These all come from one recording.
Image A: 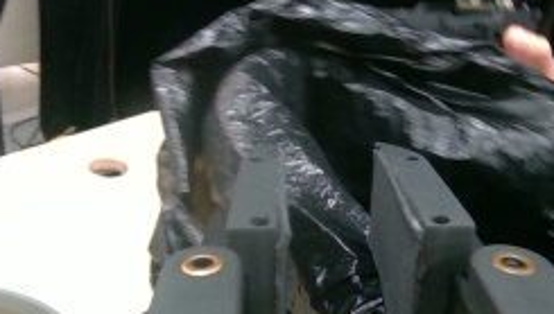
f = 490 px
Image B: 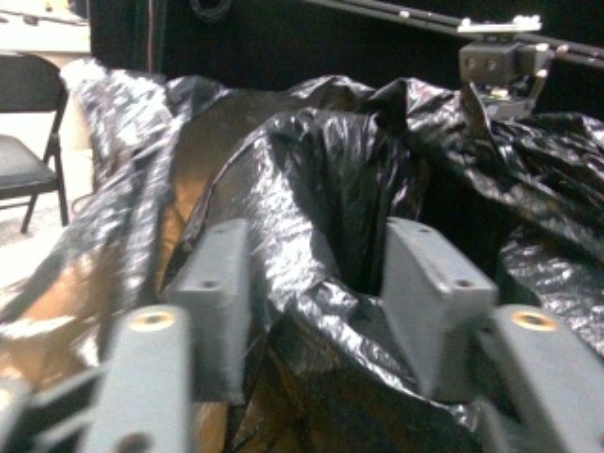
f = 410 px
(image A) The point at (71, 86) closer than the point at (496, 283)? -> nope
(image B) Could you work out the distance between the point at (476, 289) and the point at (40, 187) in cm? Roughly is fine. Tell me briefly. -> Somewhere around 139 centimeters.
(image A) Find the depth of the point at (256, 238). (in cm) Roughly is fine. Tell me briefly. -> About 8 centimeters from the camera.
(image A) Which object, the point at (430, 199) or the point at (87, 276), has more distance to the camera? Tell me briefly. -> The point at (87, 276).
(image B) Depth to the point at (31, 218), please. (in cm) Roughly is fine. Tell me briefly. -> It's about 157 centimeters away.
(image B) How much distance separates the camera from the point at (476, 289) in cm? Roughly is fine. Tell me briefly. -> The camera is 7 centimeters from the point at (476, 289).
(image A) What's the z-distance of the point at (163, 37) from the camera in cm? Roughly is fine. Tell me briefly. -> About 167 centimeters.
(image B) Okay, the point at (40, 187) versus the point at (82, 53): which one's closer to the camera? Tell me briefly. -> The closer one is the point at (40, 187).
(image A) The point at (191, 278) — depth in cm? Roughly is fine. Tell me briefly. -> The depth is 7 centimeters.
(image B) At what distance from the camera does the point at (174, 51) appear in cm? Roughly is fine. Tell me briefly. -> 160 centimeters, roughly.
